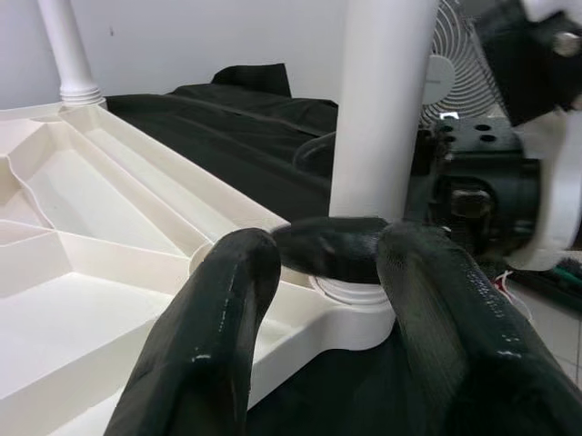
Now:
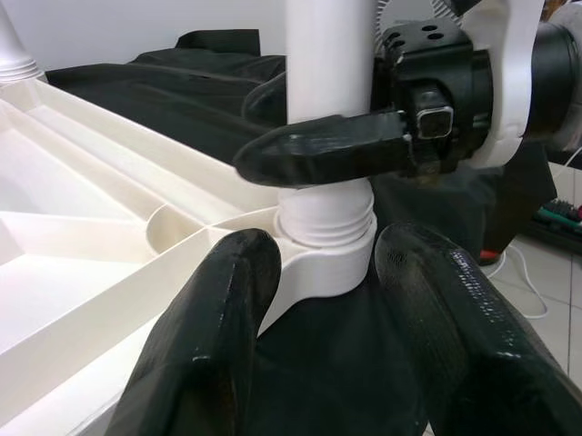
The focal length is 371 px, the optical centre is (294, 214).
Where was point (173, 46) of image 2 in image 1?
[209, 82]
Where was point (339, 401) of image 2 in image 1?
out of view
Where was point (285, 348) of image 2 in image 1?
[312, 392]
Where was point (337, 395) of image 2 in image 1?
out of view
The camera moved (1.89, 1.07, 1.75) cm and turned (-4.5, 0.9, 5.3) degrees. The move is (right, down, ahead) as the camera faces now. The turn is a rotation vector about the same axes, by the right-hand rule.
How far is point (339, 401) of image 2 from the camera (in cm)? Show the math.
Same point in image 1: out of view, so can't triangulate
Depth ~ 16.2 cm
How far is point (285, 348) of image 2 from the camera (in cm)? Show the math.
Same point in image 1: (312, 392)
Lens distortion: small
Corrected for the turn = (312, 392) rotated by (4.5, -0.9, -5.3) degrees = (320, 355)
Shift in x = 320 - 285 = 35 px
Pixels from centre = 320 - 294 = 26 px
Depth = (focal length * move right - pixels from centre * move ahead) / shift = (371 * 1.89 - 26 * 1.75) / 35 = (701.19 - 45.5) / 35 = 655.69 / 35 = 18.7 cm
